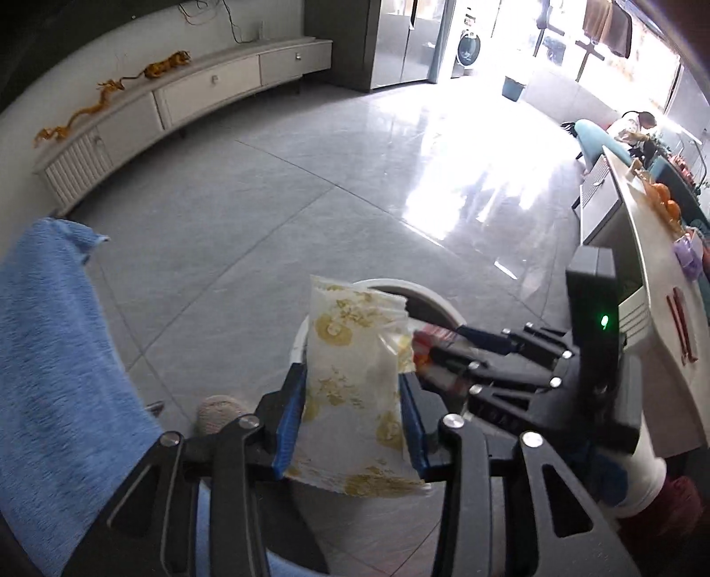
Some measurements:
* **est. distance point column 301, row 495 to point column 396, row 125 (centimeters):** 152.9
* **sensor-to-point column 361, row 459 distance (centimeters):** 10.0
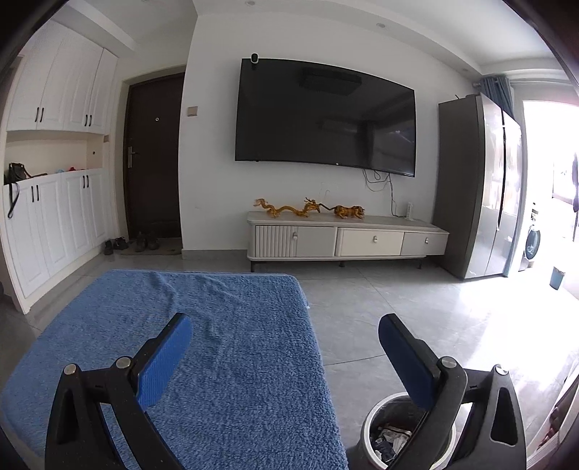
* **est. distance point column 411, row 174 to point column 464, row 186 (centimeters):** 53.0
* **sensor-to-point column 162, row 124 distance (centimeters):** 188.0
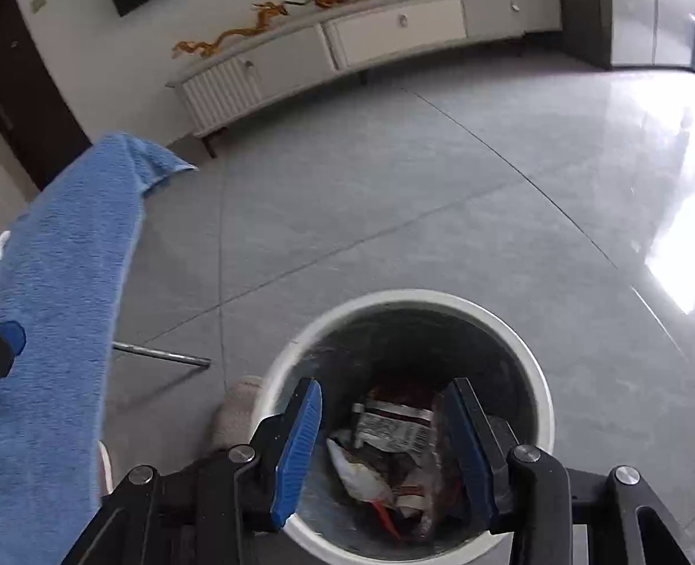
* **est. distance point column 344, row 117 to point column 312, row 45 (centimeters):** 34.1
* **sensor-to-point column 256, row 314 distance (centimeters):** 72.8
